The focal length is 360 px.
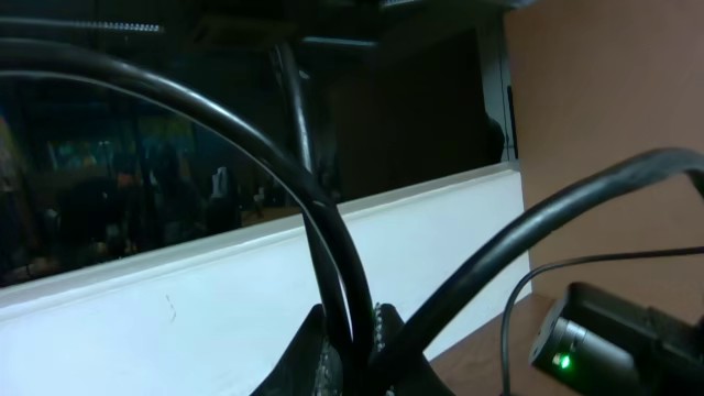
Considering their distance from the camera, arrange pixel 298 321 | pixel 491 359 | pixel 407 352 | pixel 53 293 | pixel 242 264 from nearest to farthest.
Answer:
pixel 407 352 < pixel 53 293 < pixel 242 264 < pixel 298 321 < pixel 491 359

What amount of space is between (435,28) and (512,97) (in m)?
0.545

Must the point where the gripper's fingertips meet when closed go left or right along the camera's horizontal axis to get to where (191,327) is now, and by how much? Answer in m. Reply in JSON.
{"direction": "left", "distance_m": 0.223}

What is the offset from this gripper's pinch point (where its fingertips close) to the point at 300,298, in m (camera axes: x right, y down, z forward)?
(-0.088, 0.131, 0.490)

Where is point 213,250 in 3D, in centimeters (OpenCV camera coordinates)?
(-20.1, 7.4, 50.7)

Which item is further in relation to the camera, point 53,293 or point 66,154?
point 66,154

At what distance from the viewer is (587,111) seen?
81.1 centimetres

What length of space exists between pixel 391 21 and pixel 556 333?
59.51 inches

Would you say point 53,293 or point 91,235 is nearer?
point 53,293

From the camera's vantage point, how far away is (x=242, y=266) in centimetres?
52.6

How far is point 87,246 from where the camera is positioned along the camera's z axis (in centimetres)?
168.3

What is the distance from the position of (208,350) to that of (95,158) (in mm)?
1640

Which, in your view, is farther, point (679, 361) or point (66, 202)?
point (66, 202)

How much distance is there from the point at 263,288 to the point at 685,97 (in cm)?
85.2

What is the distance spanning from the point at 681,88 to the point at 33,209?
2252mm

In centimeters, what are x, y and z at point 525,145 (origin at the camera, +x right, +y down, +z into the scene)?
(45.1, -13.9, 94.5)

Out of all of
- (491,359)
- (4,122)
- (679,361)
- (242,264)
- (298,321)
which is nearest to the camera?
(679,361)

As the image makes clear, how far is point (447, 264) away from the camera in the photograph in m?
0.803

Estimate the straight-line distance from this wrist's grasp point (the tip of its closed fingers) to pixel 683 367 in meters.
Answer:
0.226

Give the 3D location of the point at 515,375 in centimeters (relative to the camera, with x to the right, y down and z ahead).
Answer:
(32.0, 35.5, 70.9)

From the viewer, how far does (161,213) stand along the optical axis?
6.125ft

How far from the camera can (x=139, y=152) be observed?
1797 mm

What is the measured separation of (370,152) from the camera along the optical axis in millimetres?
1711

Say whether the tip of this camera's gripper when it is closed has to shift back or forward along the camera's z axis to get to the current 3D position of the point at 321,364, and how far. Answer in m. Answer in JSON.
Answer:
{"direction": "back", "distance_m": 0.022}

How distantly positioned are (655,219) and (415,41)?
102.6 cm

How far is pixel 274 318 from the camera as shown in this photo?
0.558 m

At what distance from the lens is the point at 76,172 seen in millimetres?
1663
